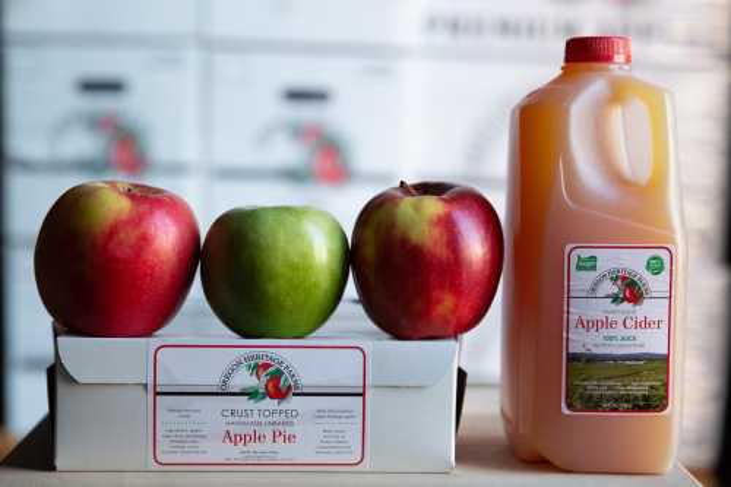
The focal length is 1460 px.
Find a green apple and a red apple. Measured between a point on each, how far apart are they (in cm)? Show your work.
Green apple: pixel (274, 269), depth ≈ 83.4 cm
Red apple: pixel (116, 258), depth ≈ 82.6 cm
Offset in the image plane ≈ 8.9 cm
Depth offset = 83.4 - 82.6 = 0.8 cm
Distance = √(offset in the image plane² + depth offset²) = √(8.9² + 0.8²) = 8.9 cm
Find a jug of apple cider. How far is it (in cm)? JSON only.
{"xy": [592, 268], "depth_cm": 83.1}
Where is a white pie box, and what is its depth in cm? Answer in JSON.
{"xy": [126, 401], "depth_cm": 82.8}
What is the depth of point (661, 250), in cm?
83.0
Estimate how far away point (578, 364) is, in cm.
83.6
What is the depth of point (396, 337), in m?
0.859
